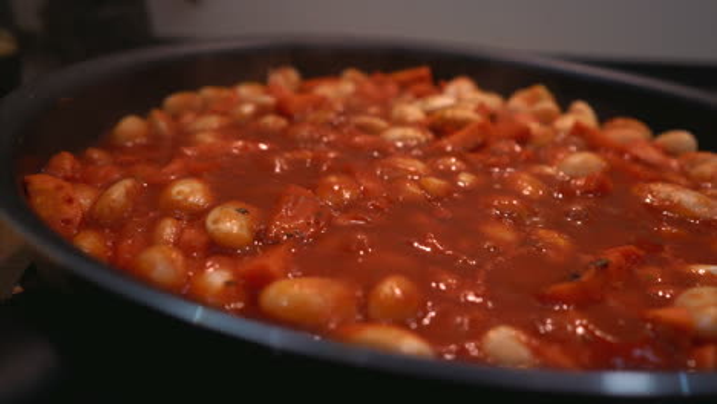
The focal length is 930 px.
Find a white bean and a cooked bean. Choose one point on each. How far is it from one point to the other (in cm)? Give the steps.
White bean: at (386, 338), depth ≈ 17.2 cm
Cooked bean: at (310, 302), depth ≈ 18.4 cm
Difference in the image plane ≈ 1.6 cm
Depth difference = 18.4 - 17.2 = 1.2 cm
Straight-line distance = √(difference in the image plane² + depth difference²) = √(1.6² + 1.2²) = 2.0 cm
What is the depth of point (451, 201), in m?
0.238
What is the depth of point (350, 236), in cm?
21.2
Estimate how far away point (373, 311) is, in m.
0.186
